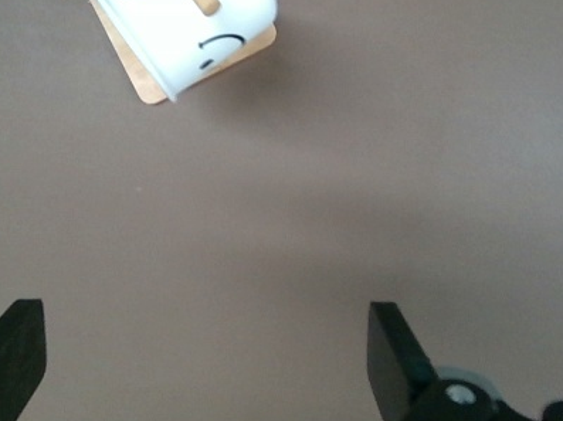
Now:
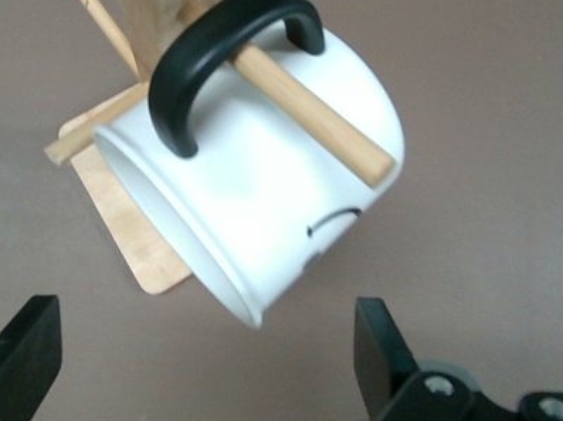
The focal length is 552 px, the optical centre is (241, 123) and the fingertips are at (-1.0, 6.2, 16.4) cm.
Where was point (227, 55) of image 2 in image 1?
out of view
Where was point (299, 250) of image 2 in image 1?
[197, 57]
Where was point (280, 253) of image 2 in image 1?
[183, 58]
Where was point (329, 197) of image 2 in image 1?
[214, 26]
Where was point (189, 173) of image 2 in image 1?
[127, 5]
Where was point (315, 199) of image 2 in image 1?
[203, 26]
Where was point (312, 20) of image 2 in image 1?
out of view
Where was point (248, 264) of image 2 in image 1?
[163, 64]
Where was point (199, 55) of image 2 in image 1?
out of view
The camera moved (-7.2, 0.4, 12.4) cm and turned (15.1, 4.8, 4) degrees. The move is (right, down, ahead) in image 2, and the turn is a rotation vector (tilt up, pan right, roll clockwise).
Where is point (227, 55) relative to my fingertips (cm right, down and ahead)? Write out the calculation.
Match in image 1: out of view, so can't triangulate
Estimated depth ≈ 15.4 cm
Right of the camera = (x - centre x) * depth / focal length = (227 - 241) * 15.4 / 552 = -0.4 cm
Down from the camera = (y - centre y) * depth / focal length = (55 - 123) * 15.4 / 552 = -1.9 cm
Offset = (right, down, depth) - fingertips = (-0.4, -1.9, 15.4) - (-1.0, 6.2, 16.4) = (0.6, -8.1, -1.0) cm
Between the fingers? no
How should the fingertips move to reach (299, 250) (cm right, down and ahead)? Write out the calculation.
Match in image 1: (197, 57)
Lens distortion: small
Corrected for the turn = (197, 57) rotated by (-15.1, -4.8, -4) degrees = (150, 208)
Shift in x = 150 - 299 = -149 px
Pixels from centre = 150 - 241 = -91 px
Depth = (focal length * move right - pixels from centre * move ahead) / shift = (552 * (-7.2) - (-91) * 12.4) / (-149) = (-3974.4 - (-1128.4)) / (-149) = -2846 / (-149) = 19.1 cm
Right of the camera = (x - centre x) * depth / focal length = (299 - 241) * 19.1 / 552 = 2.0 cm
Down from the camera = (y - centre y) * depth / focal length = (250 - 123) * 19.1 / 552 = 4.4 cm
Offset = (right, down, depth) - fingertips = (2.0, 4.4, 19.1) - (-1.0, 6.2, 16.4) = (3.0, -1.8, 2.7) cm
Between the fingers? no
